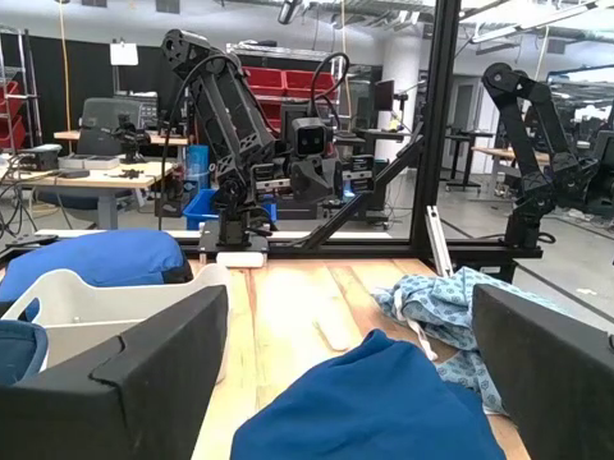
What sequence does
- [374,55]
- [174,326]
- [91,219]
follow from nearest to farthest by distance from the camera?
[174,326], [91,219], [374,55]

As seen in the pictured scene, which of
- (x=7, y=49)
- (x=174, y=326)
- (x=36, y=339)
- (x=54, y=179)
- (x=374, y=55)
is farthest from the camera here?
(x=374, y=55)

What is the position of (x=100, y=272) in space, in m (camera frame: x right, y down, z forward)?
(-0.269, 0.056, 0.543)

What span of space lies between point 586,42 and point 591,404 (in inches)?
243.17

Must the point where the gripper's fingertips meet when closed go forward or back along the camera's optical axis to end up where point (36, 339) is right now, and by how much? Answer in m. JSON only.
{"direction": "forward", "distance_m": 0.138}

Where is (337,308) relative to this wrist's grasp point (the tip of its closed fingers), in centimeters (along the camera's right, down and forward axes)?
(3.2, 9.5, 49.6)

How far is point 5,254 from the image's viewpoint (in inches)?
27.13

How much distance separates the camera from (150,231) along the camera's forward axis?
665mm

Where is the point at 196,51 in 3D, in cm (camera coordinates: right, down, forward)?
(-18.7, -30.1, 70.3)

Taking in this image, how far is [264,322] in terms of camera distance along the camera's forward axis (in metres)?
0.560

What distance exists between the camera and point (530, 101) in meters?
0.762

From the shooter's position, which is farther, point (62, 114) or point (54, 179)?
point (62, 114)

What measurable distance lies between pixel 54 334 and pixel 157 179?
5.815ft

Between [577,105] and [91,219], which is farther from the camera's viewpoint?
[577,105]

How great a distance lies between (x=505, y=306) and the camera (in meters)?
0.089

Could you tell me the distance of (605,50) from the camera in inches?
189.22

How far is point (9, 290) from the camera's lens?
1.654 feet

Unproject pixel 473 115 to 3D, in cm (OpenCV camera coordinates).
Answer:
(200.1, -137.0, 491.1)

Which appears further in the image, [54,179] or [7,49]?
[7,49]

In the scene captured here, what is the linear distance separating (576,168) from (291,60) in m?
4.228

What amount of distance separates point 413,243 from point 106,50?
172.08 inches

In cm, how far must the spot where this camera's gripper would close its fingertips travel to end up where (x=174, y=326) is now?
4.8

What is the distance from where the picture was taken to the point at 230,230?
0.765m

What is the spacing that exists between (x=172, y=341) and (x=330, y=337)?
469mm

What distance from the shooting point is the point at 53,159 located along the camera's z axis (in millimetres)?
2078

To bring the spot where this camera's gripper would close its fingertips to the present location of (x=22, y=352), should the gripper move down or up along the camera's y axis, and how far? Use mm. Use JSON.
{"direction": "down", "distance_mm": 53}

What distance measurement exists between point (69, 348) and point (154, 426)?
0.347m
